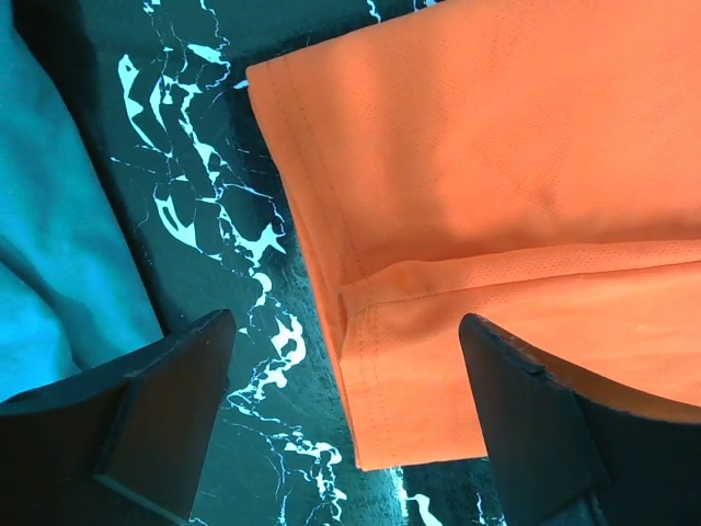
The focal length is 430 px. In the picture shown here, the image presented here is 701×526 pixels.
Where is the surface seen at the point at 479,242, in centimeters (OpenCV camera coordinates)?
(5.1, -1.0, 17.2)

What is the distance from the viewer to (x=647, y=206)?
16.3cm

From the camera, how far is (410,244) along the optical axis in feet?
0.567

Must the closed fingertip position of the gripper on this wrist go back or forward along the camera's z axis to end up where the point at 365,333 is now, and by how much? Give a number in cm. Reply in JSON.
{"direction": "forward", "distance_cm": 2.0}

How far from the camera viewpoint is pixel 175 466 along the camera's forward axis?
10.3 cm

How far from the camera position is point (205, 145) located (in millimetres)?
172

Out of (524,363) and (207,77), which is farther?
(207,77)

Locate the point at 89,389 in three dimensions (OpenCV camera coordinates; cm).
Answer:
(-4.8, 2.2, 7.8)

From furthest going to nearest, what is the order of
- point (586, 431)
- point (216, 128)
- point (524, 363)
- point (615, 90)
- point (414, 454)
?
point (414, 454) > point (216, 128) > point (615, 90) > point (524, 363) > point (586, 431)

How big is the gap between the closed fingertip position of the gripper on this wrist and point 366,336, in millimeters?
23

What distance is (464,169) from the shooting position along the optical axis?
161 millimetres

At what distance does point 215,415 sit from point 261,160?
0.099m

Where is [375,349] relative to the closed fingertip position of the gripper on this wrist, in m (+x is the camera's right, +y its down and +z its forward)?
(0.011, 0.013, 0.021)

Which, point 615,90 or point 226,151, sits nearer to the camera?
point 615,90

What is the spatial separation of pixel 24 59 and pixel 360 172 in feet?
0.410

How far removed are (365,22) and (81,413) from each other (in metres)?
0.148

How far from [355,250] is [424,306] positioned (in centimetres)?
3.6

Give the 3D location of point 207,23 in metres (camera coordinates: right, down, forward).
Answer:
(-0.053, -0.089, 0.155)

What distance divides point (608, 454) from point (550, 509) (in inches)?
1.06

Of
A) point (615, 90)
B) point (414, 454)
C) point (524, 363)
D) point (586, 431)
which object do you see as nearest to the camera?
point (586, 431)

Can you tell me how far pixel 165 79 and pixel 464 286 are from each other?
0.461 feet

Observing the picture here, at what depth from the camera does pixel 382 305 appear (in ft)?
0.553

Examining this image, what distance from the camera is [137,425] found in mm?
85

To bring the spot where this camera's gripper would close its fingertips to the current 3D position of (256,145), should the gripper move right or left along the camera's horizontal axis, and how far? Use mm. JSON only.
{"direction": "left", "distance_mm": 36}

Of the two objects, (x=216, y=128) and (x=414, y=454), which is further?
(x=414, y=454)

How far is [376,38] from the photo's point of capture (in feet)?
0.486

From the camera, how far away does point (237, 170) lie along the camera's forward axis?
0.175m
